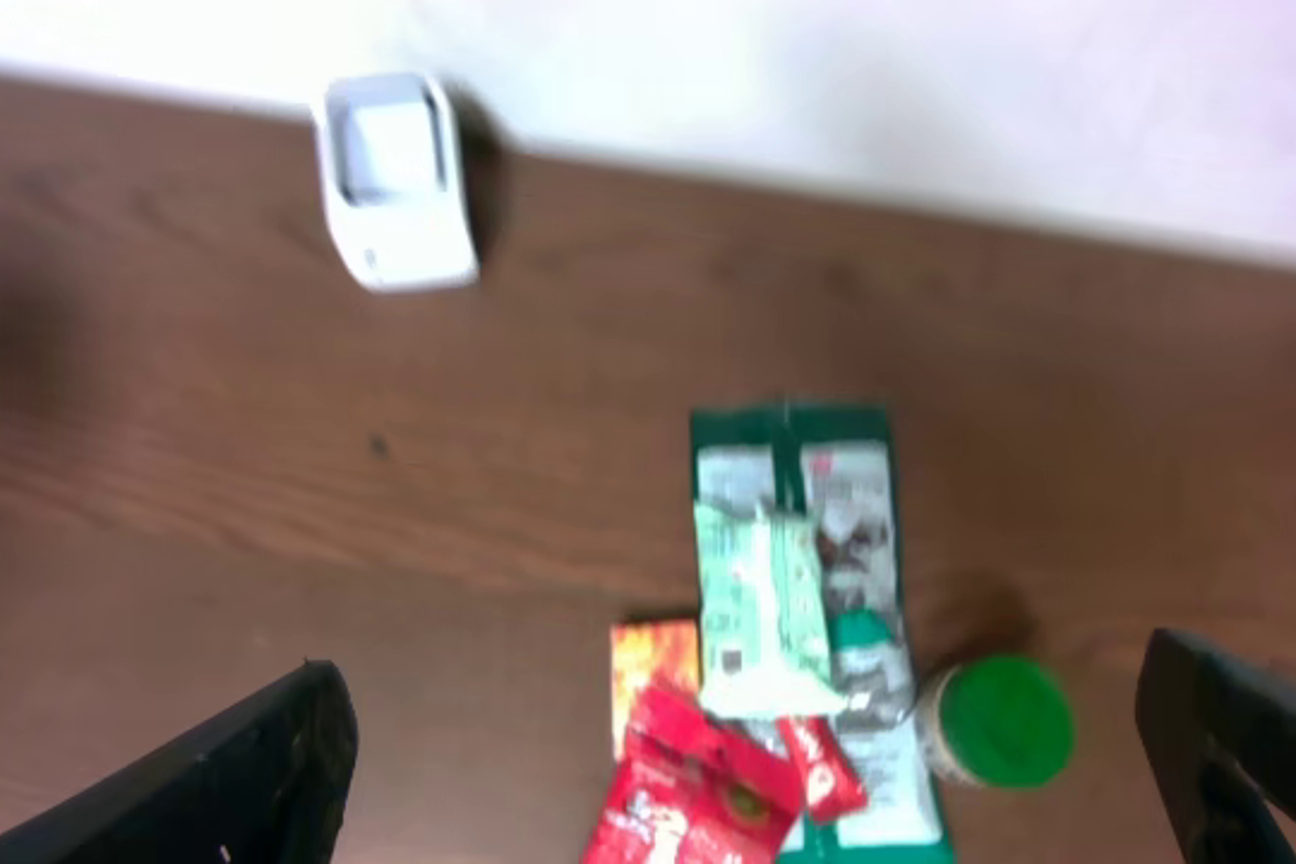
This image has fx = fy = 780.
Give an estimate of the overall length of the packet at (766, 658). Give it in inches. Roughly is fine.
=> around 5 inches
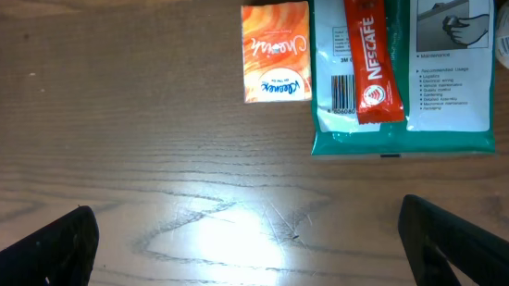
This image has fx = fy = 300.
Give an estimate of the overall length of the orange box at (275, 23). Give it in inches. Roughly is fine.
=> around 3 inches
